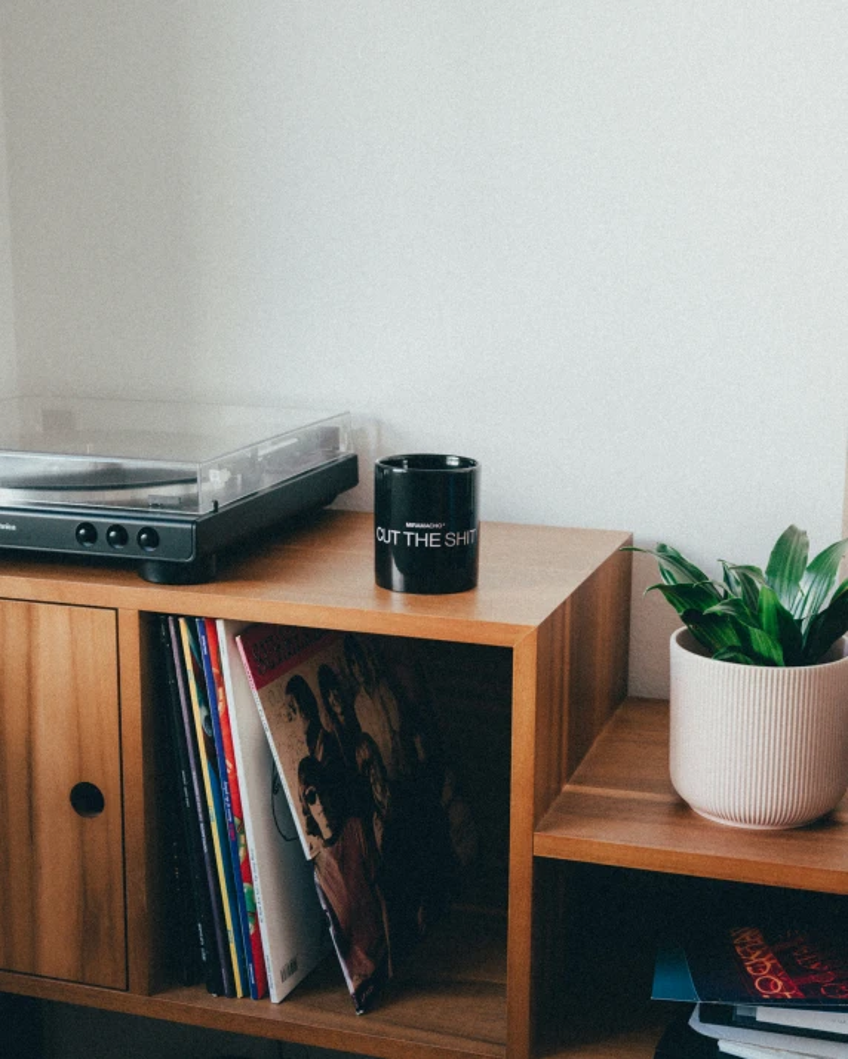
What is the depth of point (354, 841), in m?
1.059
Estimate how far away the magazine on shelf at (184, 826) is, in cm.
101.9
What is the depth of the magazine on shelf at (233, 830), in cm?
98.5
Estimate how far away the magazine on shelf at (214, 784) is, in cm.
98.6
